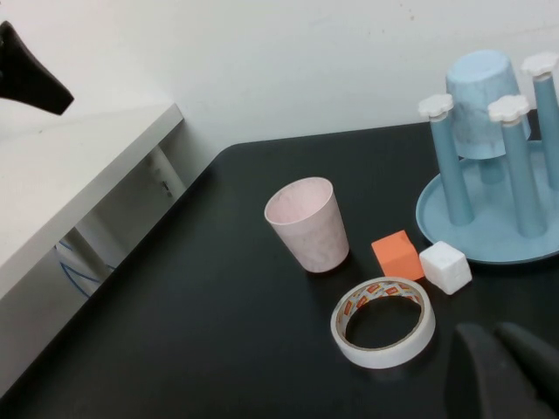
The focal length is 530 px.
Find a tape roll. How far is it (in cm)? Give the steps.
Pixel: (377, 358)
Edge pixels: (338, 345), (428, 300)
Span in the image = √((428 - 338)² + (345 - 300)²) = 101 px
True span ≈ 8.2 cm
Distance from the camera = focal length × true span / span in the image = 530 × 8.2 / 101 = 43.0 cm
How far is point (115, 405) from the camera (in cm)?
53.1
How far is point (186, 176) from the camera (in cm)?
112.5
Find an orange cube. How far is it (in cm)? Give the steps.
Pixel: (395, 250)
Edge pixels: (388, 236), (407, 279)
Span in the image = √((407 - 388)² + (279 - 236)²) = 47 px
True span ≈ 4.3 cm
Distance from the camera = focal length × true span / span in the image = 530 × 4.3 / 47 = 48.5 cm
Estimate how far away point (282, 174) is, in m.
0.757
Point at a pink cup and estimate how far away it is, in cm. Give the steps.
Pixel: (307, 207)
Edge pixels: (293, 182), (318, 271)
Span in the image = √((318 - 293)² + (271 - 182)²) = 92 px
True span ≈ 9.6 cm
Distance from the camera = focal length × true span / span in the image = 530 × 9.6 / 92 = 55.3 cm
